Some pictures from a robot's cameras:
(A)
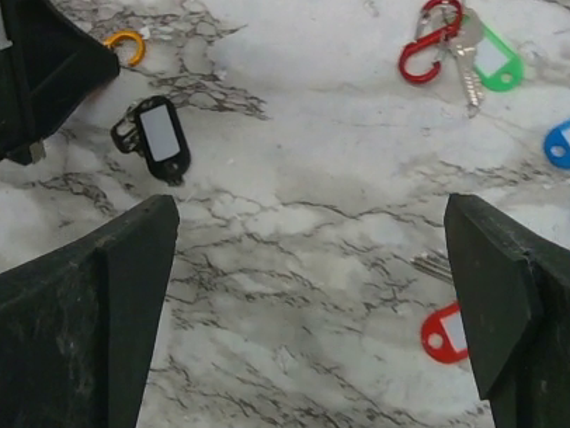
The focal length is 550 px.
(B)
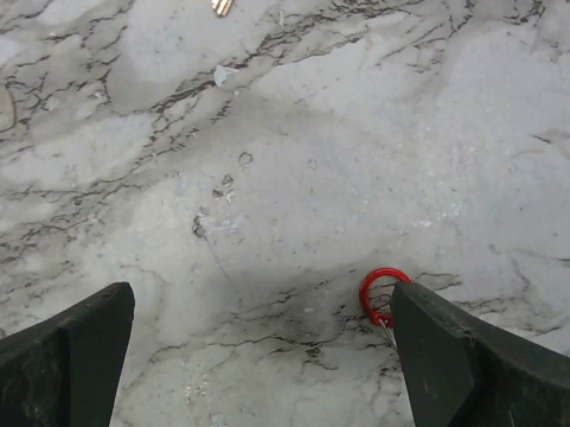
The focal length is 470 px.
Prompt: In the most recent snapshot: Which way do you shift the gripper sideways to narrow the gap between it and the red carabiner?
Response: right

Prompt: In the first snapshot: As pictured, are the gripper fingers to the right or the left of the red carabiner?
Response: left

